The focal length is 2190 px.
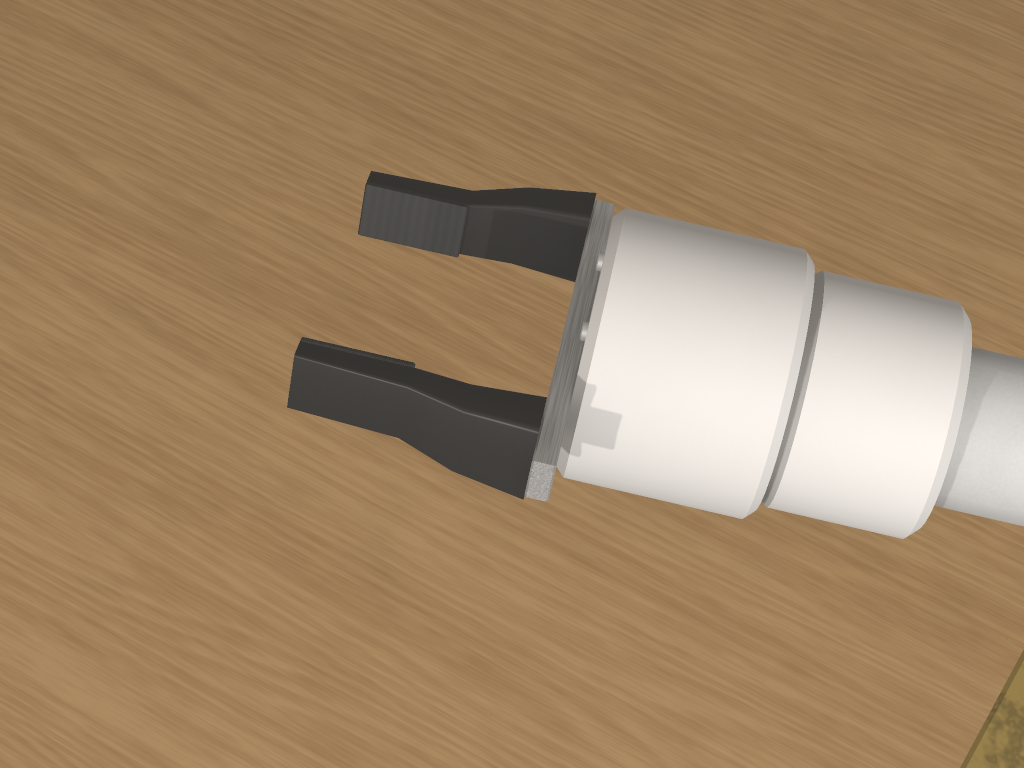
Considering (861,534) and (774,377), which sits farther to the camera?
(861,534)

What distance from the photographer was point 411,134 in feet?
6.988

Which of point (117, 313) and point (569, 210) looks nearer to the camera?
point (569, 210)

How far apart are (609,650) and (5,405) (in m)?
0.577

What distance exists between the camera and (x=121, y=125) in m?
2.127

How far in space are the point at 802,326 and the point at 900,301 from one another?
32 mm

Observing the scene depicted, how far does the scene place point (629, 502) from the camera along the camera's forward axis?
1886 millimetres

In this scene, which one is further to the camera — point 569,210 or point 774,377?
point 569,210

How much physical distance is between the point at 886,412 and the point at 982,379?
0.032 metres

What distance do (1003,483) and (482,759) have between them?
1222 mm

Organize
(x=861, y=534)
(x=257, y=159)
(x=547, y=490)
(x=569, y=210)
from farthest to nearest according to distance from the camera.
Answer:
1. (x=257, y=159)
2. (x=861, y=534)
3. (x=569, y=210)
4. (x=547, y=490)

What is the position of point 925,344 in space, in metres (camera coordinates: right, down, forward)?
(0.104, -0.010, 0.550)

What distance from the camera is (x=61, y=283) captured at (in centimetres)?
201.1

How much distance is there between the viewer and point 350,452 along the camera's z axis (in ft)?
6.264

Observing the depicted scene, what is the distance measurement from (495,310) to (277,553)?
0.320 m

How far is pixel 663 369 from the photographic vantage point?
542 mm

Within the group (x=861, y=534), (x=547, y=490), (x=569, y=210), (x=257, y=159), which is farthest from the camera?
(x=257, y=159)

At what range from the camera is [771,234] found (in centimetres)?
206.7

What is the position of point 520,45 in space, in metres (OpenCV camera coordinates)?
(0.009, -0.341, 2.204)

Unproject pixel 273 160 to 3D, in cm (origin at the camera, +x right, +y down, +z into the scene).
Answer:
(-22.9, -21.5, 210.6)

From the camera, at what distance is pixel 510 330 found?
1.992 metres

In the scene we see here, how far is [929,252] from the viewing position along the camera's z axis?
2059 millimetres
